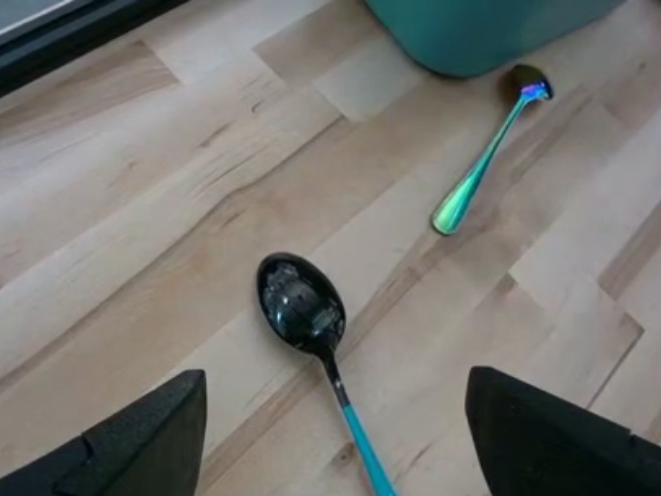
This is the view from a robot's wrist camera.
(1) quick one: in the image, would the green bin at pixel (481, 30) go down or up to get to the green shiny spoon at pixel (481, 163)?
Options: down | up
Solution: down
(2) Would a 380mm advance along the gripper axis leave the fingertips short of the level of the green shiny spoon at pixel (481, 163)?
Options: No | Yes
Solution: No
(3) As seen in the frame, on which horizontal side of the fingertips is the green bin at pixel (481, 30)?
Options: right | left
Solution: right
